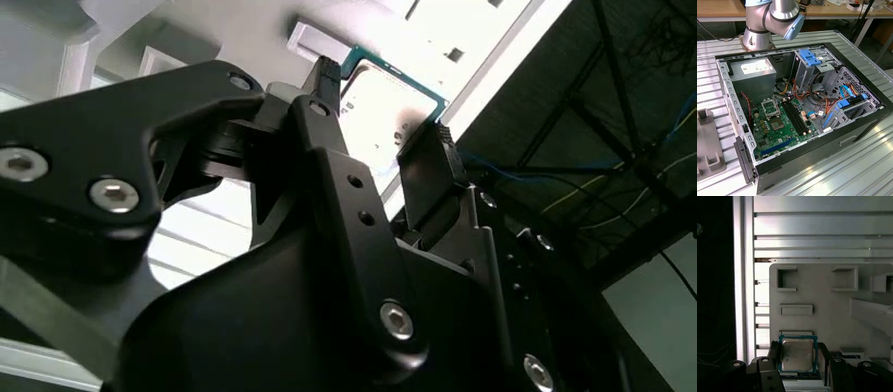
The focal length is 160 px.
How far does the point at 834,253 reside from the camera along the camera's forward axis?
0.952 feet

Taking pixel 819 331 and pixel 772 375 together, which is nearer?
pixel 772 375

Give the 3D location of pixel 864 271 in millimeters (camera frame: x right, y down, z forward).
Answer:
(121, -39, 284)

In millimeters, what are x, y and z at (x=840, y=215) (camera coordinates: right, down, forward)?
(80, -138, 286)

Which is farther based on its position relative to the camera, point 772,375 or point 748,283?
point 748,283

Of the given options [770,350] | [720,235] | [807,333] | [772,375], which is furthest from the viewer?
[720,235]

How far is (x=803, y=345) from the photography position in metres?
0.144

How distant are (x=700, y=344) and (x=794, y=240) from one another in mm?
1179

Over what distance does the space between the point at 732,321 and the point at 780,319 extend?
95.6 cm

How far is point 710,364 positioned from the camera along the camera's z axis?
1.144m

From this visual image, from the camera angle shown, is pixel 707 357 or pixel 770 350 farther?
pixel 707 357

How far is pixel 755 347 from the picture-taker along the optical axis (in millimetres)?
298

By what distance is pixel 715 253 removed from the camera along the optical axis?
1.099m

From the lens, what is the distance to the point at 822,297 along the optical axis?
0.936 feet

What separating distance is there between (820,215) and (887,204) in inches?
4.60

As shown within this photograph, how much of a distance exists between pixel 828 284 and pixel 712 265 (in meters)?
1.047

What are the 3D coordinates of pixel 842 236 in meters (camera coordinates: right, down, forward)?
(0.083, -0.102, 0.288)

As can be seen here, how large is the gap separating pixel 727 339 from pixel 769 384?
3.900 feet

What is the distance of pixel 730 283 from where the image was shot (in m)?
1.116

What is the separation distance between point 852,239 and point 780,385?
0.275 metres

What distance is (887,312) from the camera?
0.527 ft

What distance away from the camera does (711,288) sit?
3.647 feet

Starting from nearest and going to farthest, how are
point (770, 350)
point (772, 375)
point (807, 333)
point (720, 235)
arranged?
point (772, 375), point (770, 350), point (807, 333), point (720, 235)
